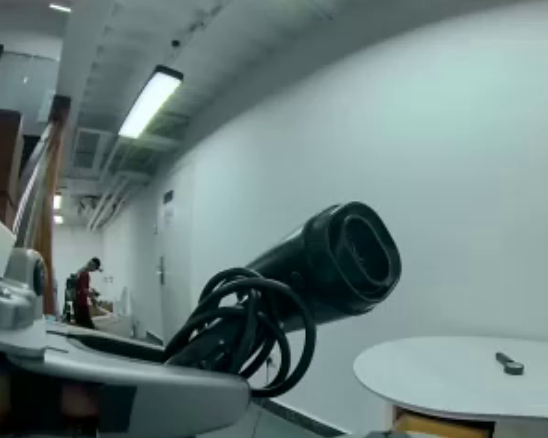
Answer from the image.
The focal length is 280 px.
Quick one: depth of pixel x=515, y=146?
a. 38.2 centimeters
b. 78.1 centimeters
b
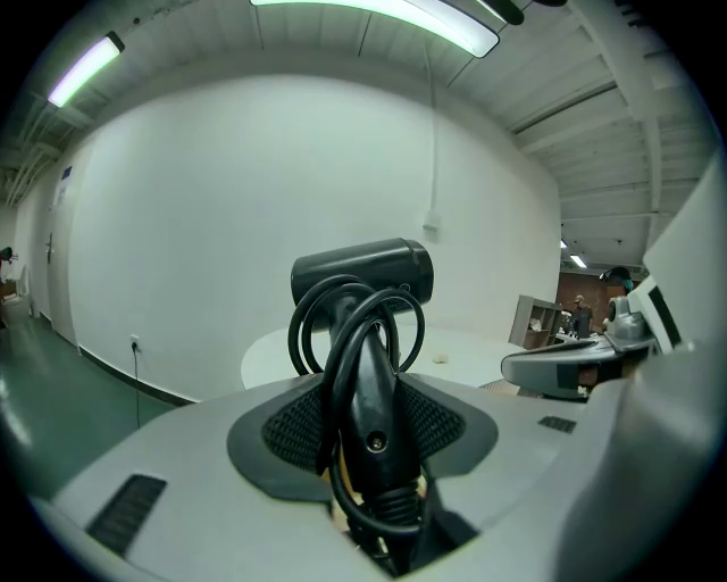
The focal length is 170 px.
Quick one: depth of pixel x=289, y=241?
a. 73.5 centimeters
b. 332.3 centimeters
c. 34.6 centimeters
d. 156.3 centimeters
a
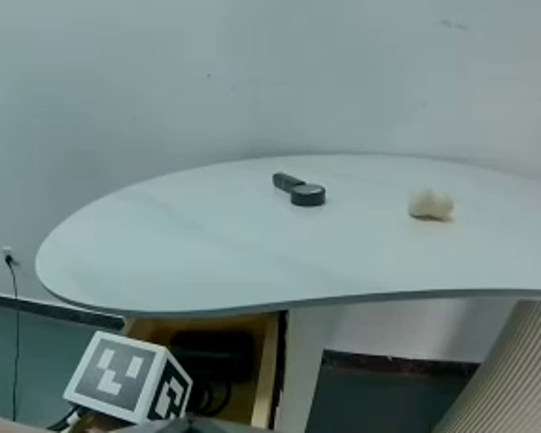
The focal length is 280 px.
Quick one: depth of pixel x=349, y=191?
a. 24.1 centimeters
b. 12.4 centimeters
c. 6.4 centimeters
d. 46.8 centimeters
d
